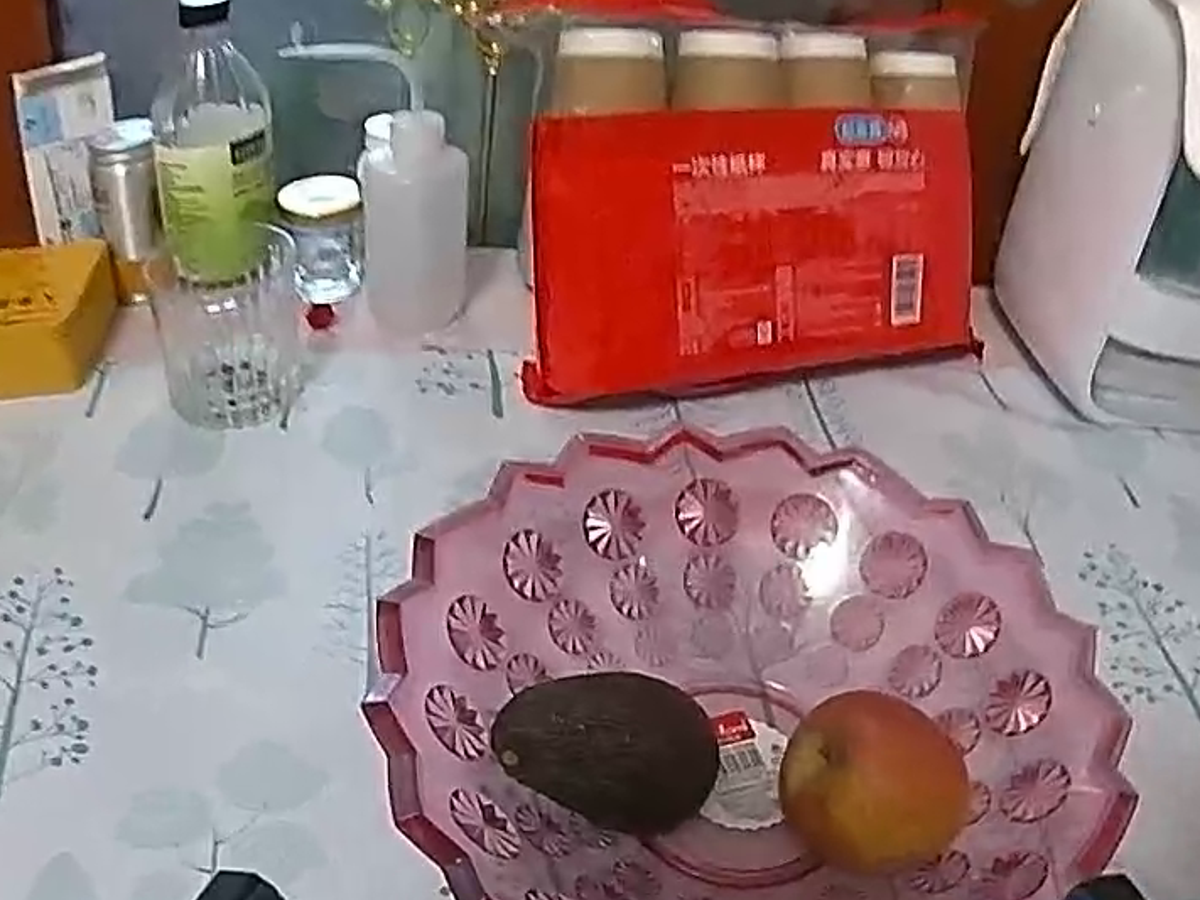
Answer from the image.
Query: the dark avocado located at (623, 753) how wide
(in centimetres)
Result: About 5.3 centimetres
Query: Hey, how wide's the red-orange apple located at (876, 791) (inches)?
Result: About 2.7 inches
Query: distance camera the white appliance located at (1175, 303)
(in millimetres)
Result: About 543 millimetres
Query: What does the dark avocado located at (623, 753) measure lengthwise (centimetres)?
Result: About 7.5 centimetres
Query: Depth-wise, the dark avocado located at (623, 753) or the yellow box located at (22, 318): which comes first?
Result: The dark avocado
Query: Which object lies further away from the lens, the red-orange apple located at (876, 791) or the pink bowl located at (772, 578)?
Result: The pink bowl
